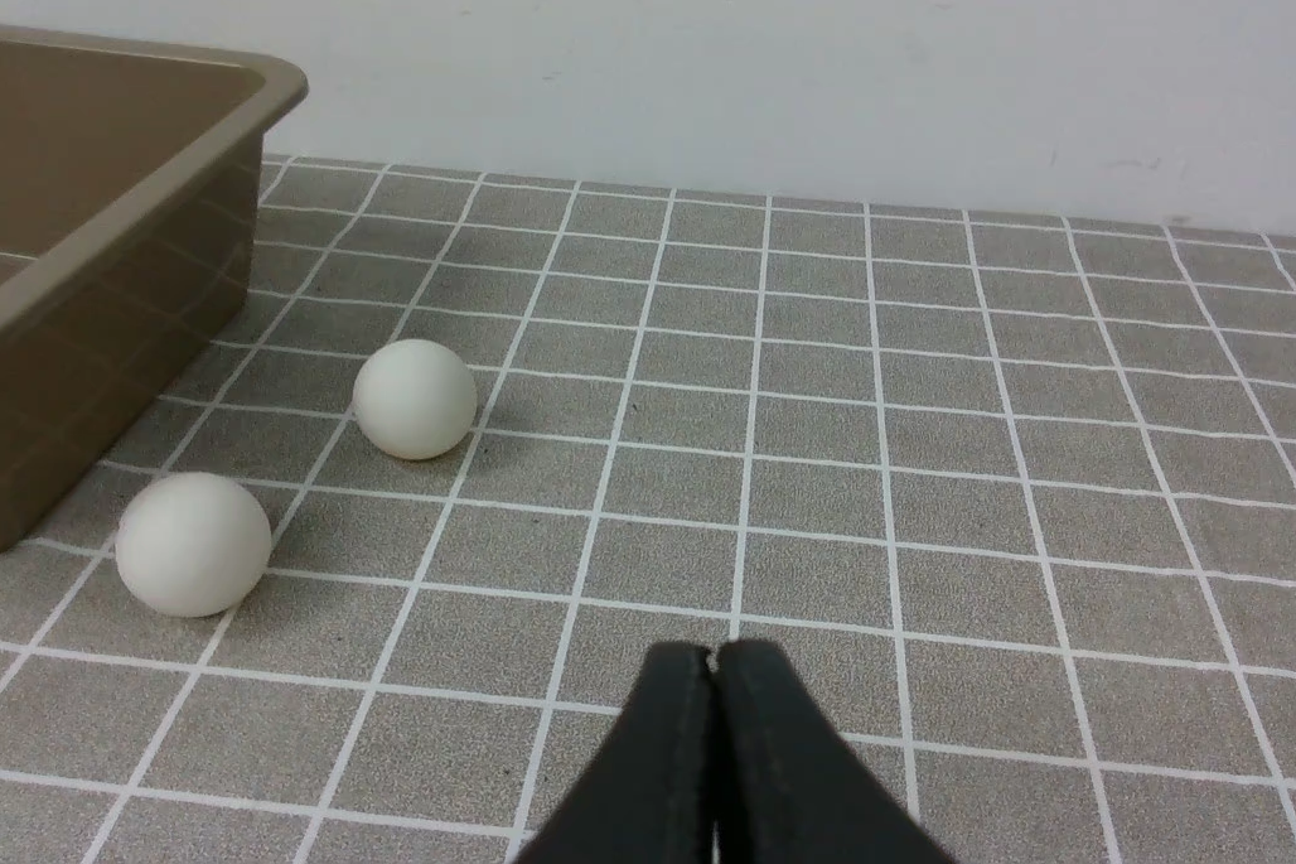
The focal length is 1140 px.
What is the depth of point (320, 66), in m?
0.55
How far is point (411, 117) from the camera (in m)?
0.57
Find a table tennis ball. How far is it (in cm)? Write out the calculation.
Location: (196, 534)
Edge pixels: (192, 473), (192, 616)
Size in pixels = 616 - 473 = 143 px
Physical size ~ 3.9 cm
Depth = focal length * physical size / size in pixels = 1140 * 3.9 / 143 = 31.1 cm
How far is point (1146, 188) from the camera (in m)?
0.56
